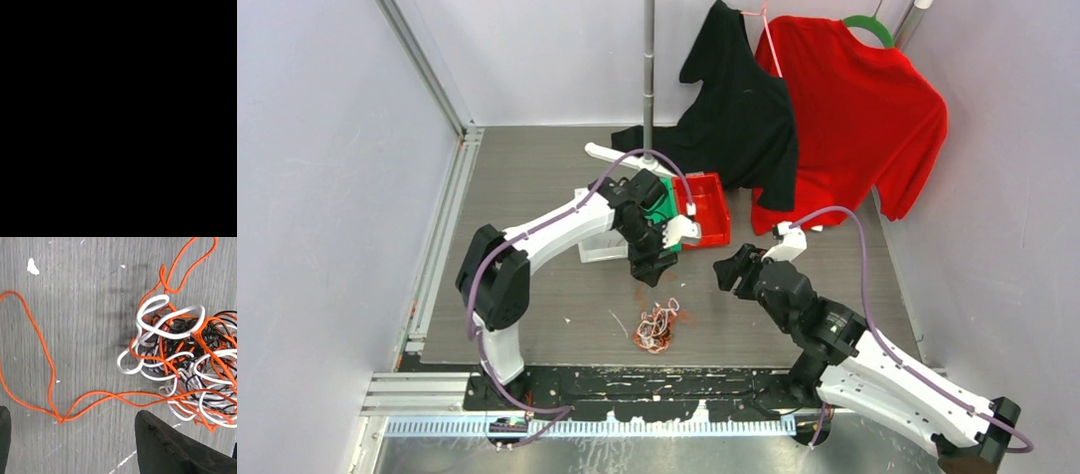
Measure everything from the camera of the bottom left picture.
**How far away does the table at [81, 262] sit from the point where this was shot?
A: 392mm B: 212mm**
B

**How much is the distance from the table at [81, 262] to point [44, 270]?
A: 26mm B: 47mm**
A

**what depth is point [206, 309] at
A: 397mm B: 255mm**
B

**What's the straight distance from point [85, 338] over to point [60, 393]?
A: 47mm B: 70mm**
A

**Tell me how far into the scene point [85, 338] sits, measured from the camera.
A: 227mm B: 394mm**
A

